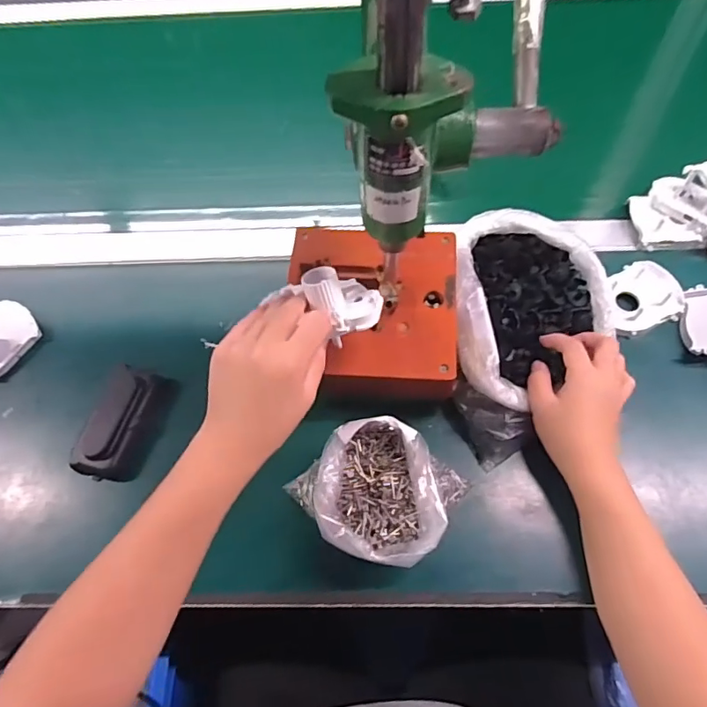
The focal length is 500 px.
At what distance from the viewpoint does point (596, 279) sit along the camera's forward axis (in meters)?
0.478

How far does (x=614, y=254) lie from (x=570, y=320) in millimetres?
106

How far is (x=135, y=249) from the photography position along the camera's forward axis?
1.885ft

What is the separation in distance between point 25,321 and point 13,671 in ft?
1.132

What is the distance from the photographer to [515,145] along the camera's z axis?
319mm

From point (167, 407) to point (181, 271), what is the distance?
153 mm

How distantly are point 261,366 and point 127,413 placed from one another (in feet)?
0.697

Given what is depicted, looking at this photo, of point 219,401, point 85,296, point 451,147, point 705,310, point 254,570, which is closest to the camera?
point 451,147

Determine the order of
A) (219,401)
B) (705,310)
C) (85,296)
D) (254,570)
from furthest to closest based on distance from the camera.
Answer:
(85,296), (705,310), (254,570), (219,401)

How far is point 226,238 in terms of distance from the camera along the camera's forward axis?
575 mm

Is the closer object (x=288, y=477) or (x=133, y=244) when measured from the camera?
(x=288, y=477)

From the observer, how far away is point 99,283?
0.542 meters

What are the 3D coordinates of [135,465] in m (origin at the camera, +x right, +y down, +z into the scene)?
(-0.199, 0.105, 0.455)

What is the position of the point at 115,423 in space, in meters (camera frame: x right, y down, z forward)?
(-0.216, 0.067, 0.457)

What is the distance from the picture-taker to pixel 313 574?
412mm

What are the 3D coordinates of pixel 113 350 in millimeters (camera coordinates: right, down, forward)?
(-236, 1, 503)

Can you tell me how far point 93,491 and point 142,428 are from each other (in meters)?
0.069

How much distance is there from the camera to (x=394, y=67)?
0.259m

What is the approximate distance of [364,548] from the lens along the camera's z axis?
360 millimetres

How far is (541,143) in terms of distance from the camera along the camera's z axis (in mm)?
316

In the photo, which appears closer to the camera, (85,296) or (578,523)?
(578,523)

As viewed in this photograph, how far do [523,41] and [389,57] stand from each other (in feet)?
0.358

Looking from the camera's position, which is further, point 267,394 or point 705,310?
point 705,310
